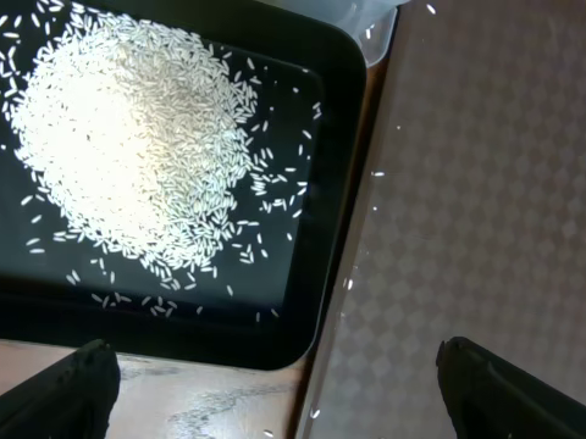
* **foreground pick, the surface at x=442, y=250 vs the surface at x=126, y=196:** The surface at x=126, y=196
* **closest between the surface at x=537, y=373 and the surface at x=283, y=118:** The surface at x=283, y=118
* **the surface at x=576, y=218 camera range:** 305 mm
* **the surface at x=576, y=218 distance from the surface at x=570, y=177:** 32 mm
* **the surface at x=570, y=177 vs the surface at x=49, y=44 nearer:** The surface at x=49, y=44
